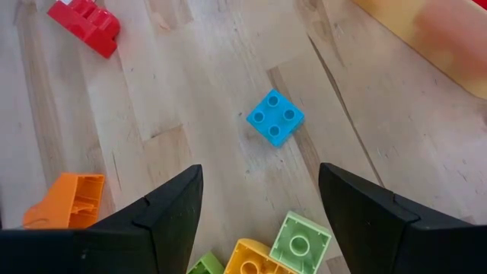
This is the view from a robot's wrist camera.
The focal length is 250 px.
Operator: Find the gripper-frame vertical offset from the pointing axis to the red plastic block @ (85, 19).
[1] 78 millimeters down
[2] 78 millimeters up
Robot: [2]
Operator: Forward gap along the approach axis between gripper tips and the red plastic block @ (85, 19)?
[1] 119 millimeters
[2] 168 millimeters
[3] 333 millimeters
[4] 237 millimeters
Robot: [2]
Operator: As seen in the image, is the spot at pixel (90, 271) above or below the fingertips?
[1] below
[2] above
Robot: [1]
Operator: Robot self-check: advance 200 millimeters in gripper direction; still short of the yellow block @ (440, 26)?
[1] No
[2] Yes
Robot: [1]
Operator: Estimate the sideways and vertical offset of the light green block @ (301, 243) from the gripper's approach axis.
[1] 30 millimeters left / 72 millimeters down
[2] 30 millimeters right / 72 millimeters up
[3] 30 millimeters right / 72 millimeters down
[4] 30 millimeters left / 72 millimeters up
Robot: [3]
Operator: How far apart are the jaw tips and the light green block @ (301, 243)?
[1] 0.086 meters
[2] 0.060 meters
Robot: [1]
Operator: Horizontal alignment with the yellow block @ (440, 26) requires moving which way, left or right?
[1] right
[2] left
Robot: [1]
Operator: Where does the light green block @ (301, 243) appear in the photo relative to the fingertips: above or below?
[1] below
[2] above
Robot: [1]
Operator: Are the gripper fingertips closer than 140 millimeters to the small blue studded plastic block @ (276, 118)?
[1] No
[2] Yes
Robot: [2]
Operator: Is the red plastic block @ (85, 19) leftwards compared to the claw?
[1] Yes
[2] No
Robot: [1]
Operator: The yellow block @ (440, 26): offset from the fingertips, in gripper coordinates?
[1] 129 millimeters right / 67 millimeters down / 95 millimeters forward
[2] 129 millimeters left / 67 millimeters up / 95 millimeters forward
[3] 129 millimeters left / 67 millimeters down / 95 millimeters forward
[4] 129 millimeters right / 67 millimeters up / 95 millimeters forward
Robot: [4]
